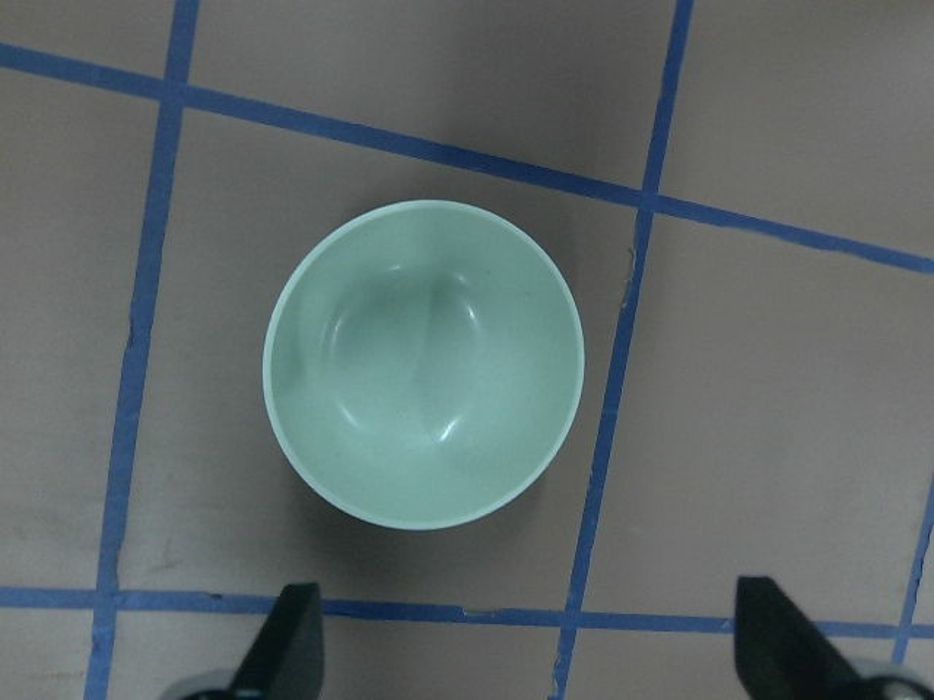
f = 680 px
**What distance along the pointing axis separates the jaws from the green bowl seen at (x=423, y=353)?
a) 18.1 cm
b) 27.9 cm**
a)

**lateral delta fingertips to the green bowl seen at (x=423, y=353)
a) left 3.7 cm
b) right 3.7 cm**
a)

